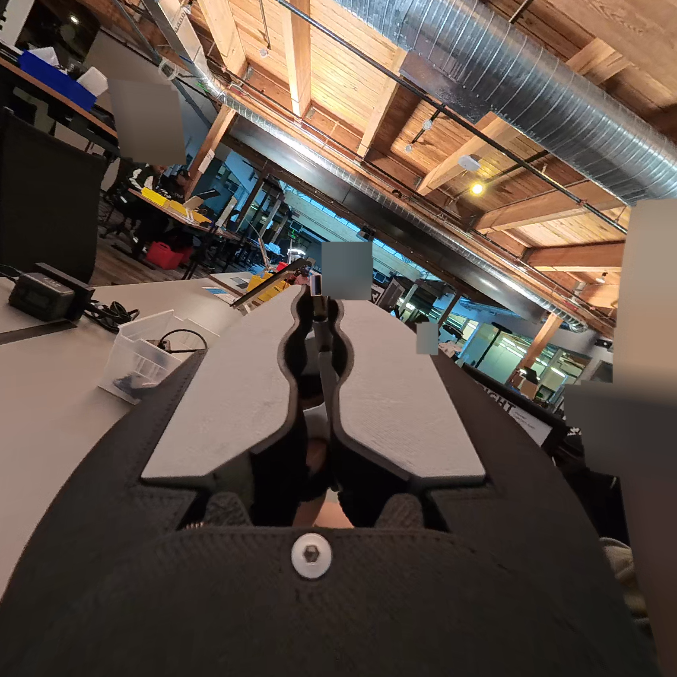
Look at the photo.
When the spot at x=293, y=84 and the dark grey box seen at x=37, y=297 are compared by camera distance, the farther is the spot at x=293, y=84.
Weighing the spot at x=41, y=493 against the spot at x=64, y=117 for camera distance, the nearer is the spot at x=41, y=493.
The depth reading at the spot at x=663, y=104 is 2.65m.
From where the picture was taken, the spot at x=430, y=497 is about 0.06m away.
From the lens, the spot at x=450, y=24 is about 1.94m away.
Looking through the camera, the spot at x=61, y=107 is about 1.77m away.
